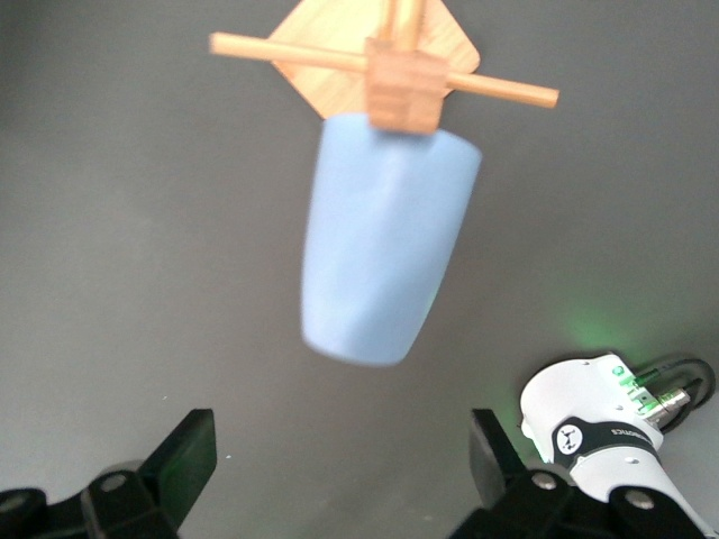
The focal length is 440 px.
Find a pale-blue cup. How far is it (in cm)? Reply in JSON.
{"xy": [390, 193], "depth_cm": 17.2}
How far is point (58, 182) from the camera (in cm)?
50.8
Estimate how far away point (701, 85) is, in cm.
45.9
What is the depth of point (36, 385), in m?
0.66
